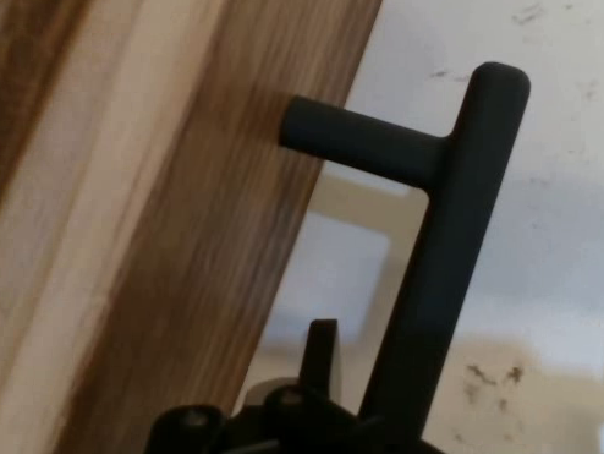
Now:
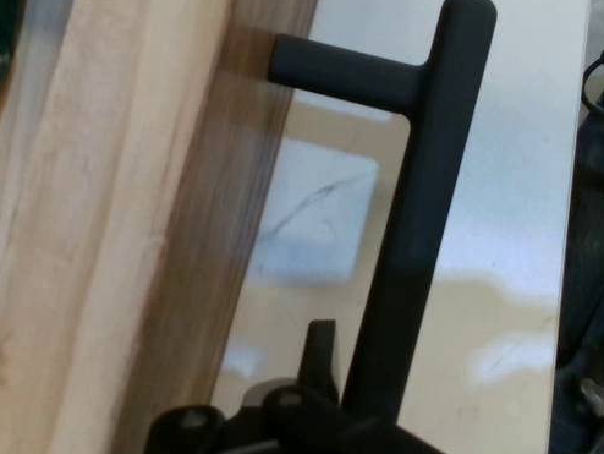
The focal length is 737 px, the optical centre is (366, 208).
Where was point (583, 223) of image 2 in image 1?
out of view
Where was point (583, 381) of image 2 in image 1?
out of view
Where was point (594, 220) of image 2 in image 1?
out of view
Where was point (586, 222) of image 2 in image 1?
out of view
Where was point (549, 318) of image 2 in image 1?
out of view
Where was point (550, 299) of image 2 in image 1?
out of view
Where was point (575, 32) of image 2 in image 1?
out of view
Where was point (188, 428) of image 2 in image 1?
on the gripper
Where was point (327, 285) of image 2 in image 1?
out of view
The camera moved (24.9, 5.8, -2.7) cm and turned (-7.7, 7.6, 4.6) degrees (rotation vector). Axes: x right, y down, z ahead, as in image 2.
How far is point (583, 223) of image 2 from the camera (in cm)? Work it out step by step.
Match in image 1: out of view, so can't triangulate
Depth by eye ≈ 76.8 cm
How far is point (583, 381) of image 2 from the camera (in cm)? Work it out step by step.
Match in image 1: out of view, so can't triangulate
Depth by eye ≈ 70.3 cm
